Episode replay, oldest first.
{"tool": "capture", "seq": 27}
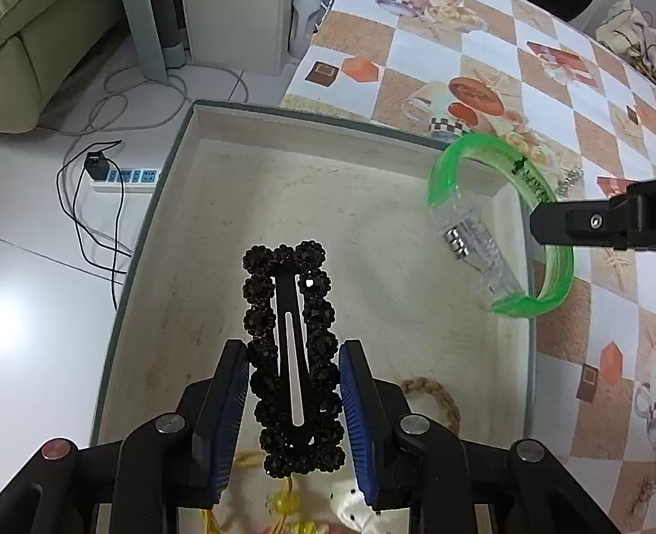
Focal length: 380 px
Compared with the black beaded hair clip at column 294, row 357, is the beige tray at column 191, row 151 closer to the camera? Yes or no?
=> No.
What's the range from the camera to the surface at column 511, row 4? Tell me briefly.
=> Close to 36.0 cm.
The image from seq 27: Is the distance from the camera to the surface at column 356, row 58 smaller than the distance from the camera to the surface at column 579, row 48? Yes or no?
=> Yes.
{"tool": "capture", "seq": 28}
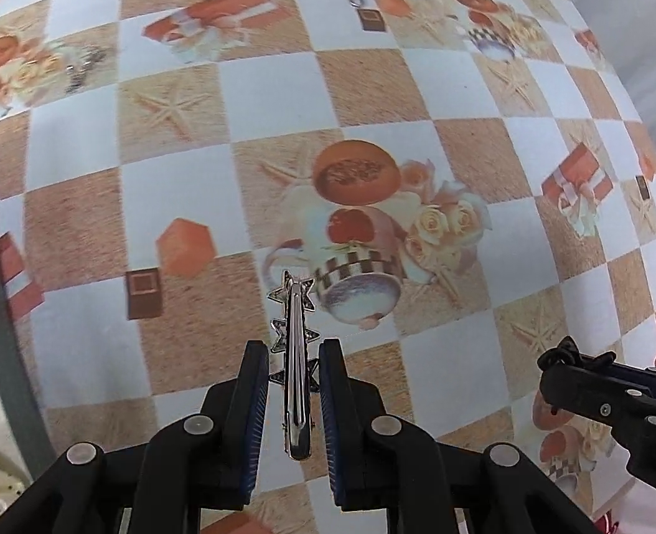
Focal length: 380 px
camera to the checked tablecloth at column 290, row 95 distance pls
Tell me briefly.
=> Estimated at 21.9 cm.
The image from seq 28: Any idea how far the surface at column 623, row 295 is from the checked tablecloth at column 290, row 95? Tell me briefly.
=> That's roughly 30.1 cm.
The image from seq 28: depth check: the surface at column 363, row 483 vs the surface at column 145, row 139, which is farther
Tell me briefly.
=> The surface at column 145, row 139 is the farther one.
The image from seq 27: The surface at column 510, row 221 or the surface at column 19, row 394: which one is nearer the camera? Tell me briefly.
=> The surface at column 510, row 221 is the nearer one.
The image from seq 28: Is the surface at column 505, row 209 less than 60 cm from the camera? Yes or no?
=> Yes.
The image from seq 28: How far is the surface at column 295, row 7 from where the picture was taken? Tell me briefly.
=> It's about 23.6 cm away.
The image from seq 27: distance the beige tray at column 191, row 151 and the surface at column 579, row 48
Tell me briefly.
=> ~48.2 cm
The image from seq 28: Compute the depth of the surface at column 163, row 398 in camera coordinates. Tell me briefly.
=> Close to 17.3 cm.
